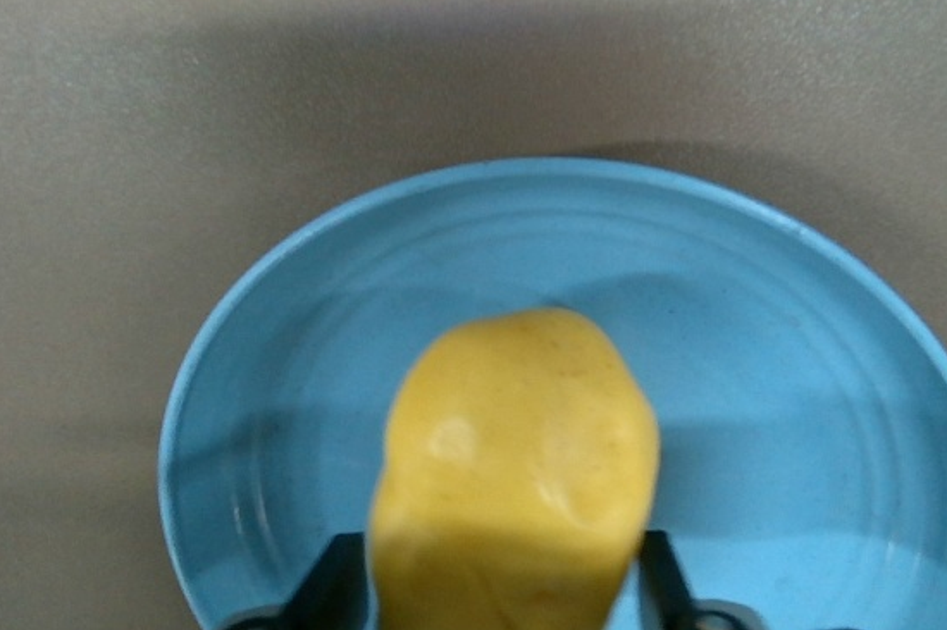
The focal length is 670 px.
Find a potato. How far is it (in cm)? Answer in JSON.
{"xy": [512, 496], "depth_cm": 11.9}
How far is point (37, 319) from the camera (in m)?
0.178
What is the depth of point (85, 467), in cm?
19.5
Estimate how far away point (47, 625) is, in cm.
22.2
